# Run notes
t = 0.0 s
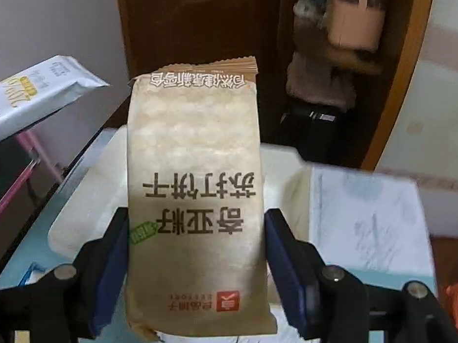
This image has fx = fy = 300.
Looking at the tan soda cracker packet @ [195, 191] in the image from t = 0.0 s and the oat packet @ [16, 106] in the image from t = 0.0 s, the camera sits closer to the tan soda cracker packet.
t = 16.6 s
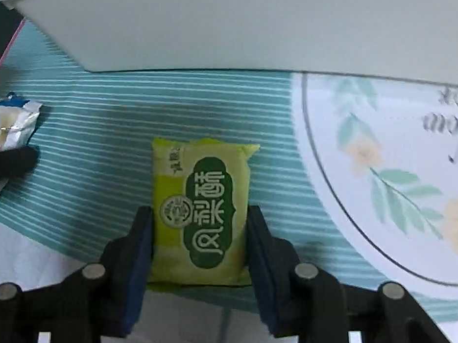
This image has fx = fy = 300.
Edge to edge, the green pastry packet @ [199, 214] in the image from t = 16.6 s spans 36 mm.
